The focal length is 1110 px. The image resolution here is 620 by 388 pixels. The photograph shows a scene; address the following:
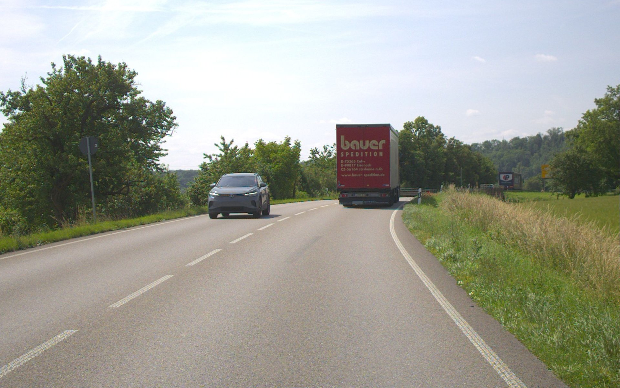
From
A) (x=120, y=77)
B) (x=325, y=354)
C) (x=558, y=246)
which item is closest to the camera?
(x=325, y=354)

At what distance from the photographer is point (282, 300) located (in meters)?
13.1

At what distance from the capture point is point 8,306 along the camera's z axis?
1268cm

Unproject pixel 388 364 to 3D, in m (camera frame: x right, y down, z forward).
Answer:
(0.64, 1.38, 8.84)

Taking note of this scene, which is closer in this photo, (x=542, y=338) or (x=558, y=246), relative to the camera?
(x=542, y=338)

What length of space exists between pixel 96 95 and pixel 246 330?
36.6 metres

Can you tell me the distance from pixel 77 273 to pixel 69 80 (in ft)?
102

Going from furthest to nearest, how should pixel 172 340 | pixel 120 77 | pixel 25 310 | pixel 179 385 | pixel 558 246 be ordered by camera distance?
1. pixel 120 77
2. pixel 558 246
3. pixel 25 310
4. pixel 172 340
5. pixel 179 385

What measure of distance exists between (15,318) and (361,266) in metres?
7.63

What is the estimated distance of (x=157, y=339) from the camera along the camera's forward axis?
10148mm

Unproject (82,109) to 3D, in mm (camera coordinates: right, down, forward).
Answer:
(-9594, -3383, 47027)

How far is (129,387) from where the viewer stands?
7841mm

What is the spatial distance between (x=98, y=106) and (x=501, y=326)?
122 ft

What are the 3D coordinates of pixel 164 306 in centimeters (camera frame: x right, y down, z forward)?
(-163, 131, 1255)

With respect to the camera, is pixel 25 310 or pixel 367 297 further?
pixel 367 297

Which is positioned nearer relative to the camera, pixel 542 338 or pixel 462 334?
pixel 542 338

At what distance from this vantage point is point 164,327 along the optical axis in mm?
11002

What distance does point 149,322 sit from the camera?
11.3 m

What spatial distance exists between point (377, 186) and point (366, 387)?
4327cm

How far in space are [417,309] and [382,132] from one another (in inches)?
1537

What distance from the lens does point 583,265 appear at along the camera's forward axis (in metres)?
17.8

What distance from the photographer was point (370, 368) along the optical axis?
860cm

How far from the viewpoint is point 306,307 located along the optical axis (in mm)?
12632
